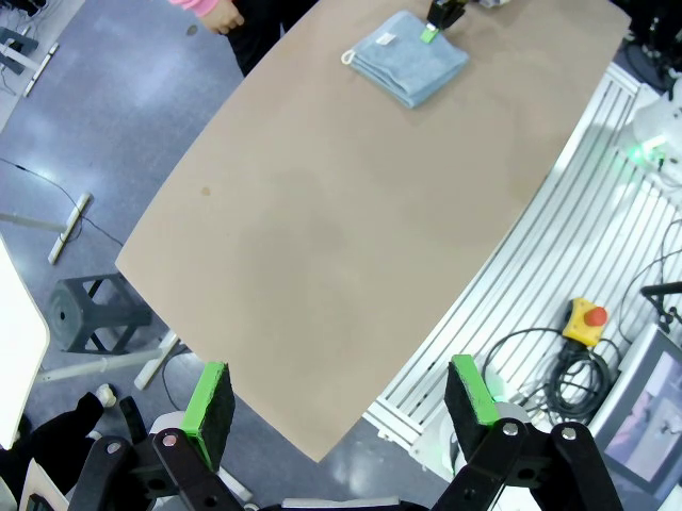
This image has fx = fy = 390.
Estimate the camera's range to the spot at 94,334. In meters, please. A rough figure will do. Roughly 1.68 meters from the viewpoint.
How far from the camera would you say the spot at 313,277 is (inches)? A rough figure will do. I'd say 26 inches.
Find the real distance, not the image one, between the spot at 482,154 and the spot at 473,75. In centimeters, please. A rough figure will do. Roughly 17 centimeters in a straight line.
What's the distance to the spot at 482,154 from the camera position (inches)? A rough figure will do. That's 25 inches.
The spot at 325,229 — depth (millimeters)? Roughly 674 millimeters from the viewpoint.
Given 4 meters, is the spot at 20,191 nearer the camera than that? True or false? True.
